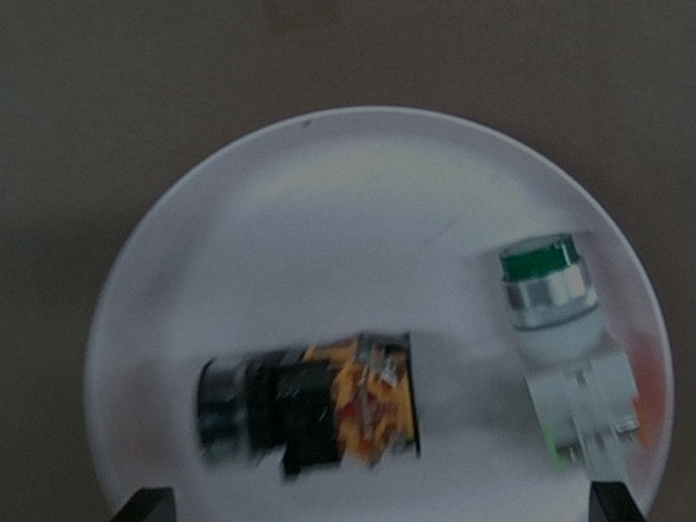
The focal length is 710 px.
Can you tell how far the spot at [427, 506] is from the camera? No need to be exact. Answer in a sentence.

Relative to the camera, the spot at [427, 506] sits at a depth of 244 millimeters.

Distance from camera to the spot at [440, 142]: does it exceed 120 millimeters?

yep

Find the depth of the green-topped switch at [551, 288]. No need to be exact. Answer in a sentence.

The green-topped switch at [551, 288] sits 198 millimeters from the camera.

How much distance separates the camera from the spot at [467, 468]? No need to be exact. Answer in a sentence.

Relative to the camera, the spot at [467, 468] sits at a depth of 241 millimeters.

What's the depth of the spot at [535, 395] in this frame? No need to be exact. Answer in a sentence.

The distance from the camera to the spot at [535, 395] is 199 millimeters.

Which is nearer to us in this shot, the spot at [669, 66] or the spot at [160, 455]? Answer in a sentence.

In this photo, of the spot at [669, 66] and the spot at [160, 455], the one closer to the camera is the spot at [669, 66].

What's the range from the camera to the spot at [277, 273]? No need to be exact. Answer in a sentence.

From where the picture was taken, the spot at [277, 273] is about 237 millimeters away.

